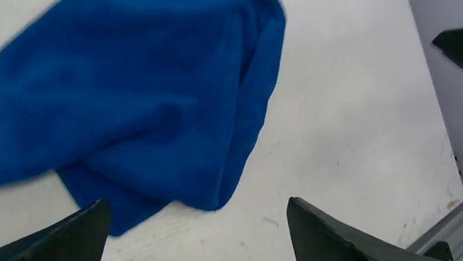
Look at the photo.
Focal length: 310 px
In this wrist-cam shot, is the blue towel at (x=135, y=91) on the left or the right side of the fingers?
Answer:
left
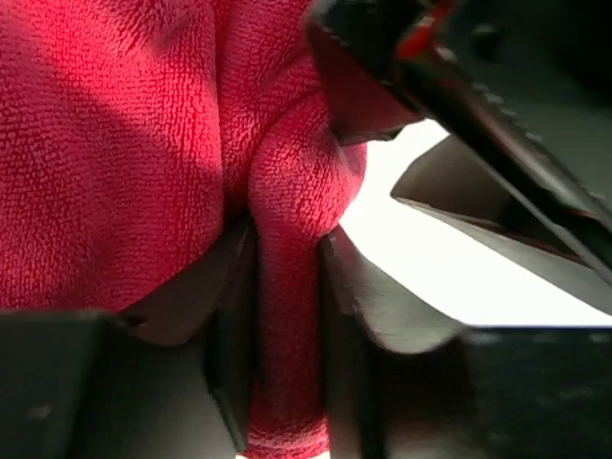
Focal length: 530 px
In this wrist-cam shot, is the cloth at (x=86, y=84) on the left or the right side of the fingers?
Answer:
left
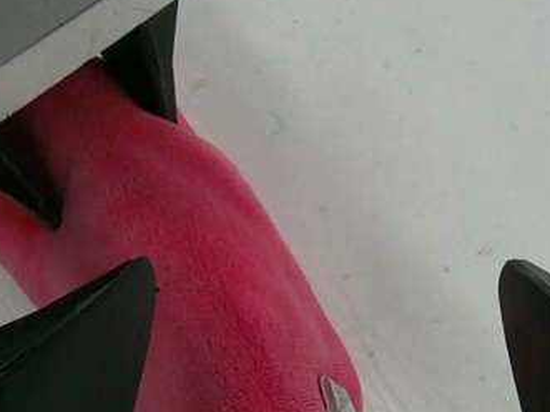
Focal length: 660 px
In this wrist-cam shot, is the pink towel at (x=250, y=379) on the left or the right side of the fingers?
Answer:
left
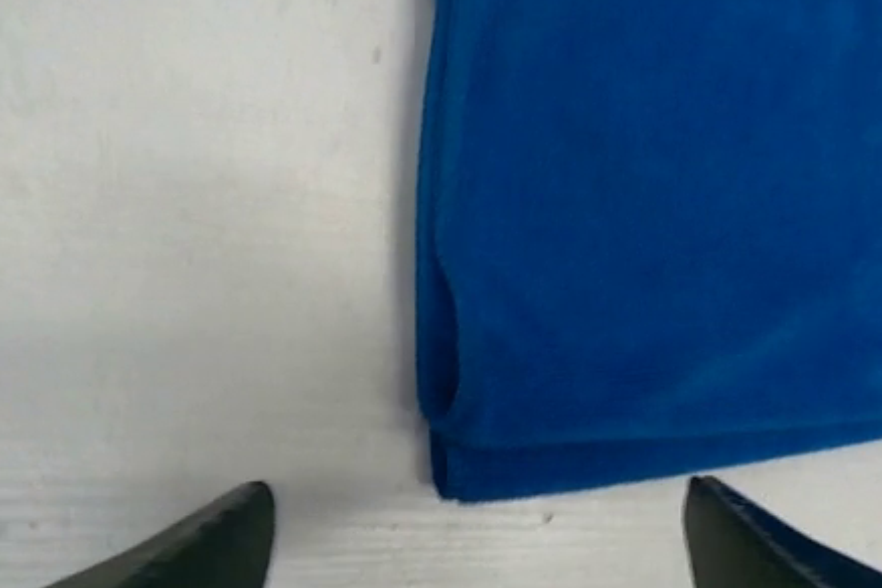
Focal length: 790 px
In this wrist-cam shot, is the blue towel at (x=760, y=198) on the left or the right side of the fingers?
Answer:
right
